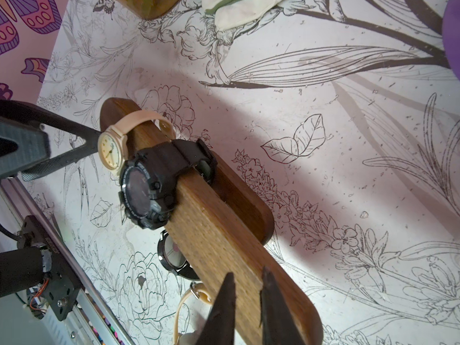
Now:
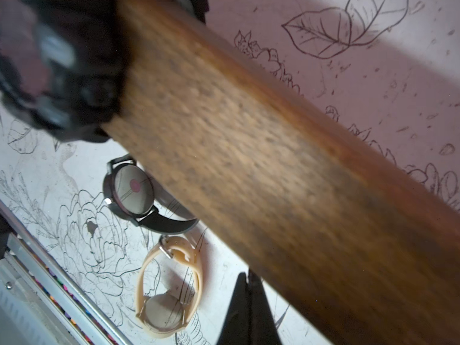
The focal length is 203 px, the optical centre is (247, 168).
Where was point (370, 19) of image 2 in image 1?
[307, 142]
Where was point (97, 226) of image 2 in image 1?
[145, 279]
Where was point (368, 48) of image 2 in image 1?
[308, 158]
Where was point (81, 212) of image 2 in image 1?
[134, 269]
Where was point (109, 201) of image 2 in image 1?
[161, 258]
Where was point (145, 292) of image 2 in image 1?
[179, 331]
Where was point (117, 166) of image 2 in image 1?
[166, 234]
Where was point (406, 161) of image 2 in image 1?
[342, 222]
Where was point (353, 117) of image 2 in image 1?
[307, 196]
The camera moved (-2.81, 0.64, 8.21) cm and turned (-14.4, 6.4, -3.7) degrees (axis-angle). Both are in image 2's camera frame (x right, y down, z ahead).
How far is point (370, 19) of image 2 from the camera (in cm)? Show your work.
Same point in image 1: (307, 142)
Lens distortion: small, but non-square pixels can throw off triangulation
Estimated depth ≈ 11.2 cm
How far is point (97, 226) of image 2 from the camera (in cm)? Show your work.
Same point in image 1: (145, 279)
Lens distortion: small, but non-square pixels can throw off triangulation
Estimated depth ≈ 20.0 cm
